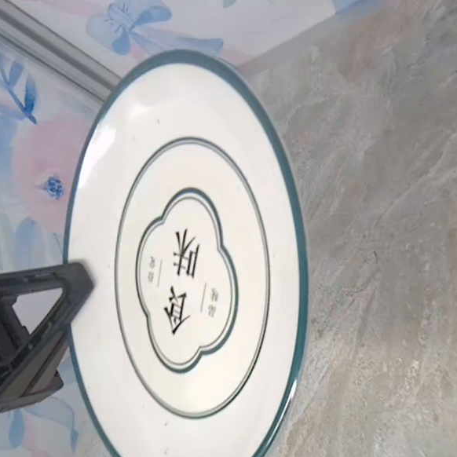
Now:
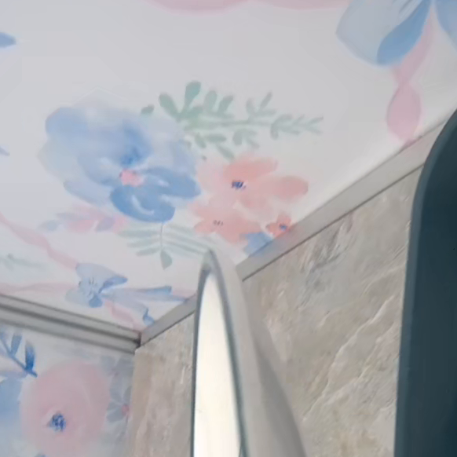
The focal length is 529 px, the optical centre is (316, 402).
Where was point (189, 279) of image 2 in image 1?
[251, 34]
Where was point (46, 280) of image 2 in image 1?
out of view
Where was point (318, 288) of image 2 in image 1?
[445, 44]
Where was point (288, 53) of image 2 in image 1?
out of view
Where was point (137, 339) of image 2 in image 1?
hidden
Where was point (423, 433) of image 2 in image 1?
out of view
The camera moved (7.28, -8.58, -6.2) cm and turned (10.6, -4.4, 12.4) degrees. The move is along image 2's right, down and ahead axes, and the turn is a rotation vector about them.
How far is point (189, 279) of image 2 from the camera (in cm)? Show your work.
Same point in image 1: (251, 34)
Lens distortion: small, but non-square pixels can throw off triangulation
Depth ~ 66.3 cm
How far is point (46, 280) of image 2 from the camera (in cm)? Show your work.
Same point in image 1: out of view, so can't triangulate
Depth ~ 70.4 cm
